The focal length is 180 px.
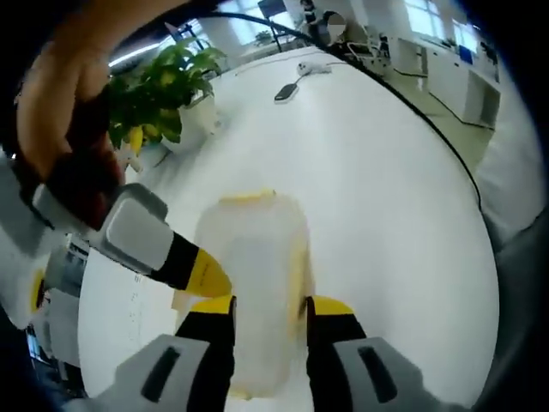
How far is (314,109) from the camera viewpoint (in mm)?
357

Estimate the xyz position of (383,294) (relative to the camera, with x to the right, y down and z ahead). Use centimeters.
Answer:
(11.4, 8.3, 14.5)

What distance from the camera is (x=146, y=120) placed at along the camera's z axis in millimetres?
281

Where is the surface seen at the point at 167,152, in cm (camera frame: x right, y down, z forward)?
(-35.7, -20.6, 52.0)

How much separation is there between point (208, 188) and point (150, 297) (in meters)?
0.234

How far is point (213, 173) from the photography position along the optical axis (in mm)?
347

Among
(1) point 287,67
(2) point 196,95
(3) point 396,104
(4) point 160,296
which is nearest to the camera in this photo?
(4) point 160,296

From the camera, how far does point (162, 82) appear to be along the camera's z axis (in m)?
0.256

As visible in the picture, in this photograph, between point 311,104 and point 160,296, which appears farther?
point 311,104

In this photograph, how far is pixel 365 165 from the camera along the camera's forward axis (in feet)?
0.763

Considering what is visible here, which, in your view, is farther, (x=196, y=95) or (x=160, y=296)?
(x=196, y=95)

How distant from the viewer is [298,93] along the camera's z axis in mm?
436

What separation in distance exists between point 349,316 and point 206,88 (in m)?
0.493

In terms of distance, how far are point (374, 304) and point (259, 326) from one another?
12.2 centimetres

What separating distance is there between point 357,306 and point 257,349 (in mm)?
114

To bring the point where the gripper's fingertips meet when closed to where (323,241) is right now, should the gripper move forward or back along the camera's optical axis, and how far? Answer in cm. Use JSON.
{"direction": "forward", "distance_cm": 7.6}

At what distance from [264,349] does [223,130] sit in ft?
1.595

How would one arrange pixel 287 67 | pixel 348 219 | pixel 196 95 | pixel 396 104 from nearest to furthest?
pixel 348 219 → pixel 396 104 → pixel 196 95 → pixel 287 67

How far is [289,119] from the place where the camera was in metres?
0.362

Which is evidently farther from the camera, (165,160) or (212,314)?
(165,160)

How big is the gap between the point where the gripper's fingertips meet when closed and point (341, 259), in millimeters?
97

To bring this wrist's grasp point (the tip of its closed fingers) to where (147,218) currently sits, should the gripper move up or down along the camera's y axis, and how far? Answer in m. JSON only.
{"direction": "up", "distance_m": 0.048}

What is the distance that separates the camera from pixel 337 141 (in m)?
0.277

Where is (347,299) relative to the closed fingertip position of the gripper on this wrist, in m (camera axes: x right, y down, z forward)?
(0.080, 0.037, 0.034)

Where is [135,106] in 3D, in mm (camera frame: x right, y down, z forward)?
(-286, -222, 248)

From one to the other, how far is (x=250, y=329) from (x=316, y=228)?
0.139 meters

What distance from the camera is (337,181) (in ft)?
0.772
